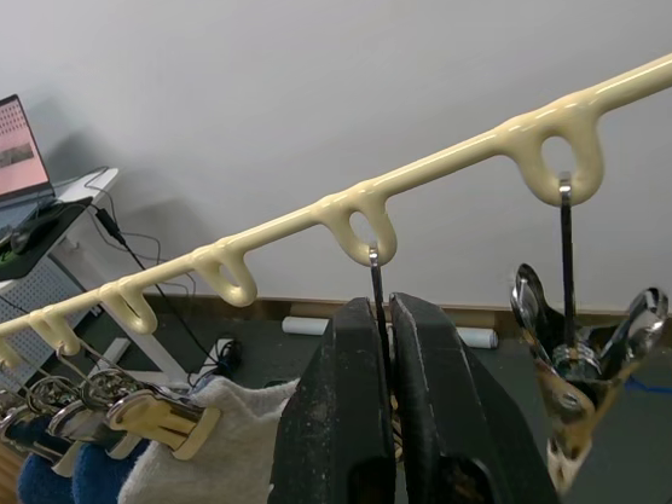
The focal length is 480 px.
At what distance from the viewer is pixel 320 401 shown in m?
0.066

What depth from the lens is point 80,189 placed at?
3.419 feet

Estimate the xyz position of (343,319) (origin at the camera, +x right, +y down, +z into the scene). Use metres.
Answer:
(0.001, 0.012, 0.085)

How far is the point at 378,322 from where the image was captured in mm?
101

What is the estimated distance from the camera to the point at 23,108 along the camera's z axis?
1.138 metres

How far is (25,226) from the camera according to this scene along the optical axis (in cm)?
96.7

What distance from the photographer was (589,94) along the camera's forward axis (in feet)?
0.311

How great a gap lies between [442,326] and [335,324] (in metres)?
0.019

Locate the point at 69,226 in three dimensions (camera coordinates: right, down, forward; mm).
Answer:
(-530, -50, 935)

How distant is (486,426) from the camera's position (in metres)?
0.062

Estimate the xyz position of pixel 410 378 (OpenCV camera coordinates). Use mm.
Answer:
(12, 20, 74)

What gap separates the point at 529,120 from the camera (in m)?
0.099

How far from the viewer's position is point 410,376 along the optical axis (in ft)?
0.243
